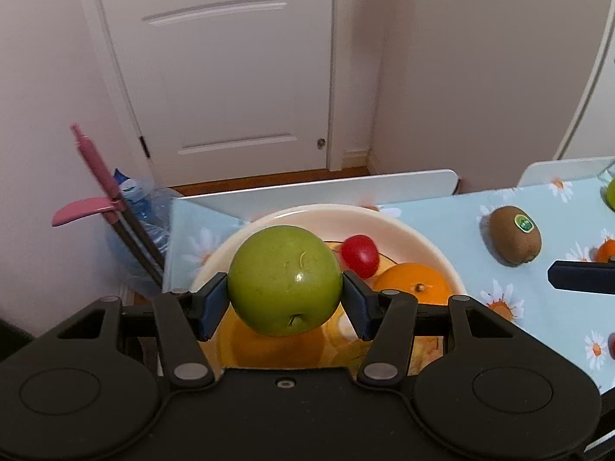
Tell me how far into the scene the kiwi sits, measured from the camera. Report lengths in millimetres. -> 239
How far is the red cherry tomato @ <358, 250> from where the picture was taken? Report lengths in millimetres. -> 242
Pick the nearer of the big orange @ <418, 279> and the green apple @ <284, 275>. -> green apple
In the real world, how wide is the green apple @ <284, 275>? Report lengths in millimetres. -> 49
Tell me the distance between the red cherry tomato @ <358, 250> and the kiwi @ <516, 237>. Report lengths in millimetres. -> 156
